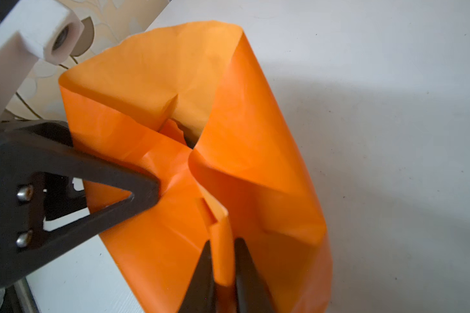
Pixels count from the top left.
The gripper's vertical error to the orange paper at (x=177, y=85), expressed in its own frame, is 4.6 cm up.
Only counting the approach direction, the orange paper at (x=177, y=85) is forward of the fingertip plane by 8.2 cm.
To line the gripper up with the orange paper at (x=177, y=85), it needs to move 3.0 cm left.
